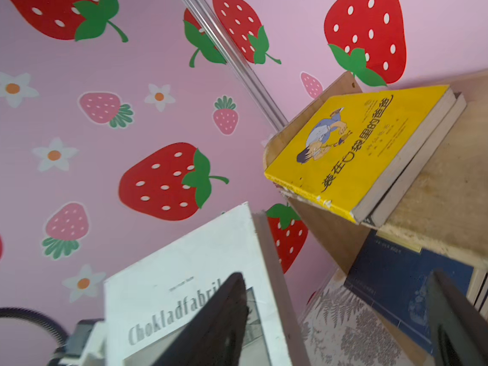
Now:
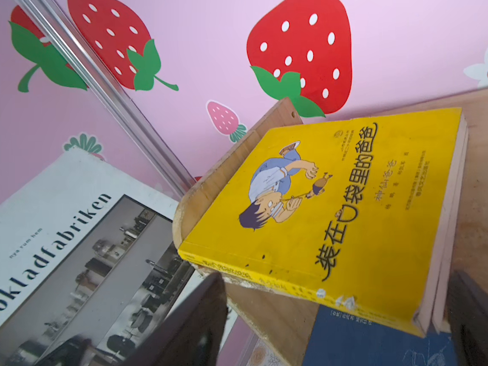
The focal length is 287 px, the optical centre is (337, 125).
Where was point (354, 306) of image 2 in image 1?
[330, 205]
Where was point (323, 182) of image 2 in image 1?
[345, 136]
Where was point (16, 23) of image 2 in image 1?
[186, 21]
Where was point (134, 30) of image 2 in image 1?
[251, 19]
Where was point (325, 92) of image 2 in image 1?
[385, 65]
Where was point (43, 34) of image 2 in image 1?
[200, 26]
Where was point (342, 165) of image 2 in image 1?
[360, 126]
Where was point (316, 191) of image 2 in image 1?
[340, 142]
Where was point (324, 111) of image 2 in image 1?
[386, 81]
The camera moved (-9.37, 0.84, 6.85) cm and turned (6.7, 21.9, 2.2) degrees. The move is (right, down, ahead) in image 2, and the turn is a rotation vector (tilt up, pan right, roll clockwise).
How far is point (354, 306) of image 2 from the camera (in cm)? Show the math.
Same point in image 1: (330, 205)
Lens distortion: small, but non-square pixels can throw off triangulation
Depth: about 13.3 cm
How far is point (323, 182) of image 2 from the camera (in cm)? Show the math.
Same point in image 1: (345, 136)
Lens distortion: small
With the camera's turn undone = (345, 136) rotated by (-6.7, -21.9, -2.2) degrees = (231, 174)
Disparity in x = 231 - 323 = -92 px
Pixels from centre = 231 - 337 = -106 px
Depth = (focal length * move right - pixels from centre * move ahead) / disparity = (287 * (-9.37) - (-106) * 6.85) / (-92) = (-2689.19 - (-726.1)) / (-92) = -1963.09 / (-92) = 21.3 cm
